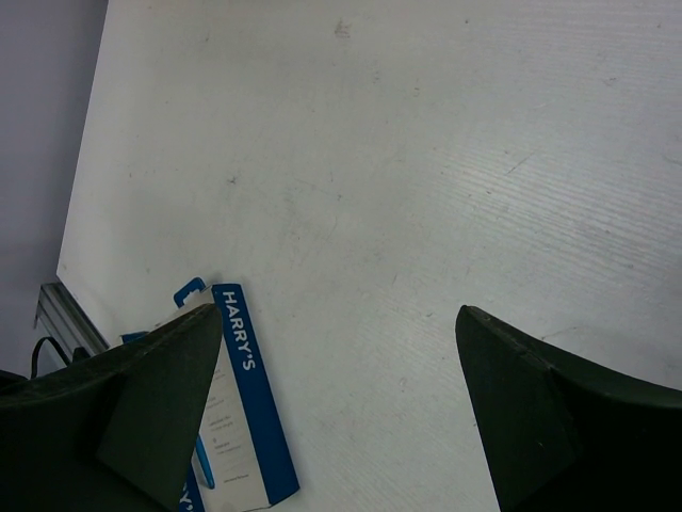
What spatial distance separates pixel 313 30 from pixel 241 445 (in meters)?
0.351

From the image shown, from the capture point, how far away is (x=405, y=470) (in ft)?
0.939

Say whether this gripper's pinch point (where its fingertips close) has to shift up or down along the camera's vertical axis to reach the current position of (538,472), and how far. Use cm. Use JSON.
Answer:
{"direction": "down", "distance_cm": 2.6}

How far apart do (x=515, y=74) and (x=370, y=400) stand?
0.237m

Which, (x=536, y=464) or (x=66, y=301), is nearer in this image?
(x=536, y=464)

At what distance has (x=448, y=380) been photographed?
0.884ft

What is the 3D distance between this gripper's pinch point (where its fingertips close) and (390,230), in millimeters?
160

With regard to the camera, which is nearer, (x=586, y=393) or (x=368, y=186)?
(x=586, y=393)

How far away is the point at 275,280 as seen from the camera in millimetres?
371

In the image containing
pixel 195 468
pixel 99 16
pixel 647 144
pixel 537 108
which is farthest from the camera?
pixel 99 16

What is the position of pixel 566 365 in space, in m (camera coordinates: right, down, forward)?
(0.048, 0.023, 0.087)

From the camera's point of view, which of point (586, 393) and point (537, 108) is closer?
point (586, 393)

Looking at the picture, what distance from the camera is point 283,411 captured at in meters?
0.360

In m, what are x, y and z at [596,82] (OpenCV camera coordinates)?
(0.138, -0.092, 0.222)

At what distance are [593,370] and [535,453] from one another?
0.021 metres

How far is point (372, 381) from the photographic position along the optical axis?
0.305m

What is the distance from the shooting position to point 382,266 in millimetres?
303

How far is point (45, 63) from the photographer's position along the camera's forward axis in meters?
0.620

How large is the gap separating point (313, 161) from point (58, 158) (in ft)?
1.825

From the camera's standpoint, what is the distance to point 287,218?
36.5 cm

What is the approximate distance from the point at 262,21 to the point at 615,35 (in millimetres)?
298

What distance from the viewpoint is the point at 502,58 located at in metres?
0.254

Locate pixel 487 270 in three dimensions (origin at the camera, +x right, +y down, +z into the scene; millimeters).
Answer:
(91, 10, 256)

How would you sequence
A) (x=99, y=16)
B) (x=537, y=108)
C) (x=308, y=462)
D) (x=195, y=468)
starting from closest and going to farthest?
(x=537, y=108) < (x=308, y=462) < (x=195, y=468) < (x=99, y=16)

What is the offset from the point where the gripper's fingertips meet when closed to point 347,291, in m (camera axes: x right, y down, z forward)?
(0.010, 0.010, 0.172)

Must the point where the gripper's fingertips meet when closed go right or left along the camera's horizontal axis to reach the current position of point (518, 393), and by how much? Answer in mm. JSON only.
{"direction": "right", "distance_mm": 44}

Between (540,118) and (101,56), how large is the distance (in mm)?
644
